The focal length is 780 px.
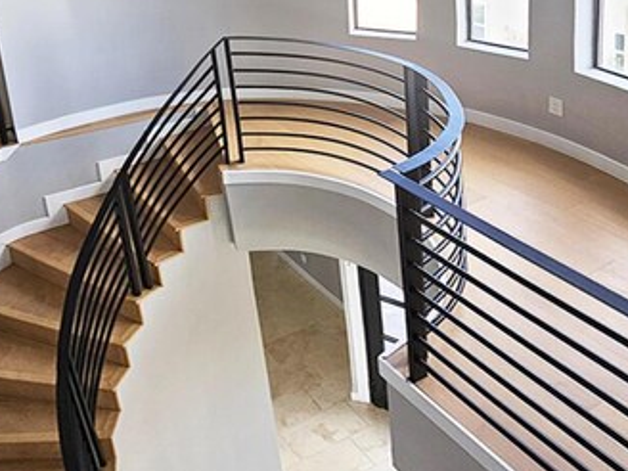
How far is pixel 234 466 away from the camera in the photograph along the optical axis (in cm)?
567

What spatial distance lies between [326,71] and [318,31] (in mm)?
344

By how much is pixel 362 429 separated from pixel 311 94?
2.86 meters

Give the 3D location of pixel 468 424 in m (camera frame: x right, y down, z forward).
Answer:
(0.55, 0.67, 2.92)

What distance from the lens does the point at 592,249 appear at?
4113mm

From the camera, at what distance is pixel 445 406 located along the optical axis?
9.84ft

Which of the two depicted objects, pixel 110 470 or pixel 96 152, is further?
pixel 96 152

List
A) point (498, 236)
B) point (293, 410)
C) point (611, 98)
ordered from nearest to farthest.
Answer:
point (498, 236) → point (611, 98) → point (293, 410)

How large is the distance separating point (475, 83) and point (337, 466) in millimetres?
3190

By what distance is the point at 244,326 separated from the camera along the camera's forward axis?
559 cm

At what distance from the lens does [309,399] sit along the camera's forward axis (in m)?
7.25

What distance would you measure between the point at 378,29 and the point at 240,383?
2951 mm

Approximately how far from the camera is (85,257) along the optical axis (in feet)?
11.8

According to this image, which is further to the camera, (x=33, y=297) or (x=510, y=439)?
(x=33, y=297)

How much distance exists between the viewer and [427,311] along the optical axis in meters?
3.10

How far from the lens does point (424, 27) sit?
19.3 feet

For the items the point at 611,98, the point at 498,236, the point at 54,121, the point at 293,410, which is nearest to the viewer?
the point at 498,236

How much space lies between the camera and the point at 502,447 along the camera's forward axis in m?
2.81

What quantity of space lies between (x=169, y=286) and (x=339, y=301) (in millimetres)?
3741

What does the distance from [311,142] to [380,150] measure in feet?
1.57

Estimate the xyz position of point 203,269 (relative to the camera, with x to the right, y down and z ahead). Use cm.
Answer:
(-72, 21, 511)

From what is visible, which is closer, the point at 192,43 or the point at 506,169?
the point at 506,169

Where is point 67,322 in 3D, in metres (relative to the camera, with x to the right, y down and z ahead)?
(-1.04, 0.36, 3.31)
